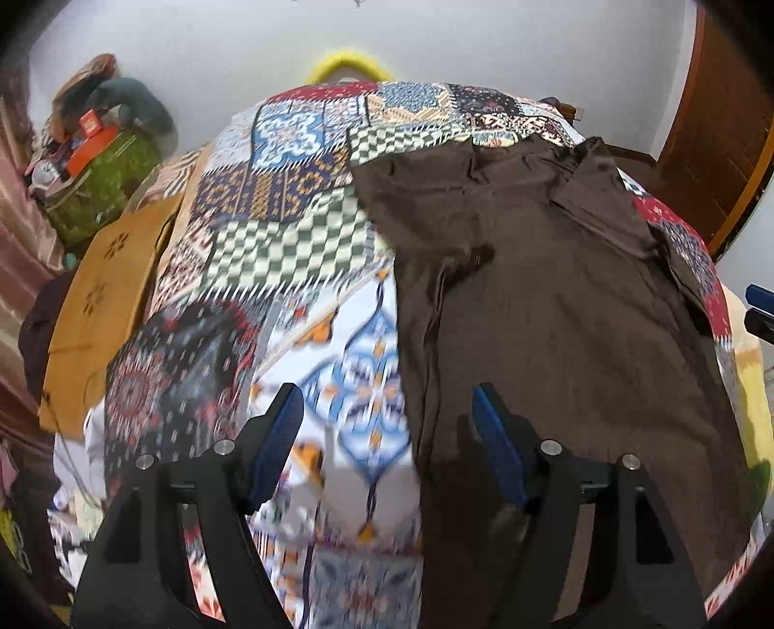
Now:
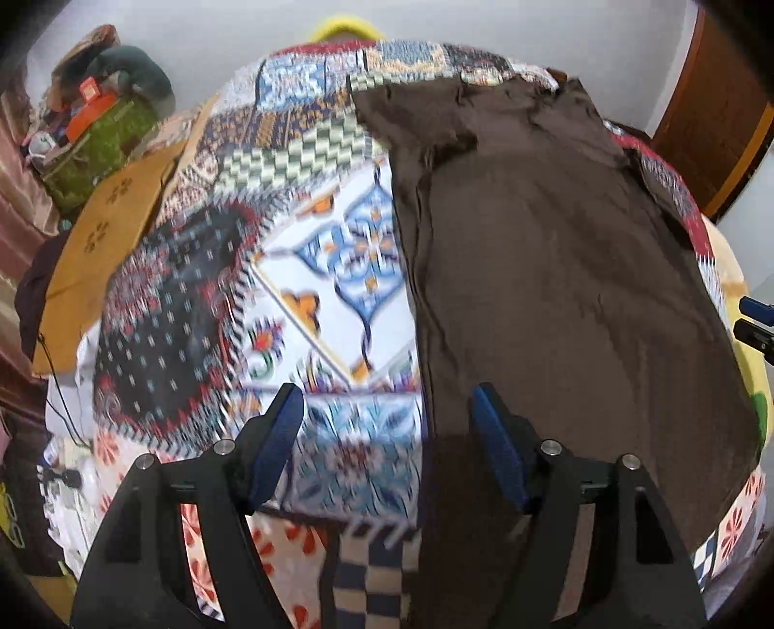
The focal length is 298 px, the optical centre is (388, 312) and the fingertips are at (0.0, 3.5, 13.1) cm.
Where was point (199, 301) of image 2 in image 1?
[200, 422]
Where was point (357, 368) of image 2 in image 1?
[362, 529]
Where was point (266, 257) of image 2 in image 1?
[264, 392]
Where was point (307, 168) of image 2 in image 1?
[304, 266]
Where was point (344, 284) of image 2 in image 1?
[347, 437]
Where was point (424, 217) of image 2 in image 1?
[431, 377]
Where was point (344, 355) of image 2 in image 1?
[349, 518]
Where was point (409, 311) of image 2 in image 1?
[414, 477]
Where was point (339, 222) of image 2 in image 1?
[340, 357]
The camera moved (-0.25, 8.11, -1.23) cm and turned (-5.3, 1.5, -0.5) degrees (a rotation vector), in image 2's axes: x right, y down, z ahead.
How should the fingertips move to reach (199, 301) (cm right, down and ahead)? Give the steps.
Match in image 1: (200, 422)
Lens distortion: too large to triangulate
Estimated depth ≈ 20.9 cm
Right of the camera ≈ -15.6 cm
Down from the camera ≈ -0.9 cm
From the fingertips = (right, down, depth) − fingertips = (-15.6, -0.9, 20.9) − (0.0, 3.5, 13.1) = (-15.6, -4.4, 7.8) cm
Between the fingers? no
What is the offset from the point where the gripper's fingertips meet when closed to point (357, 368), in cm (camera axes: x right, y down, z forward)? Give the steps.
Match in image 1: (362, 529)
Lens distortion: too large to triangulate
Estimated depth ≈ 15.9 cm
Right of the camera = (x − centre x) × depth ÷ focal length = (357 − 388) × 15.9 ÷ 298 = -1.7 cm
Down from the camera = (y − centre y) × depth ÷ focal length = (368 − 312) × 15.9 ÷ 298 = 3.0 cm
From the fingertips = (right, down, depth) − fingertips = (-1.7, 3.0, 15.9) − (0.0, 3.5, 13.1) = (-1.7, -0.5, 2.8) cm
Between the fingers? no
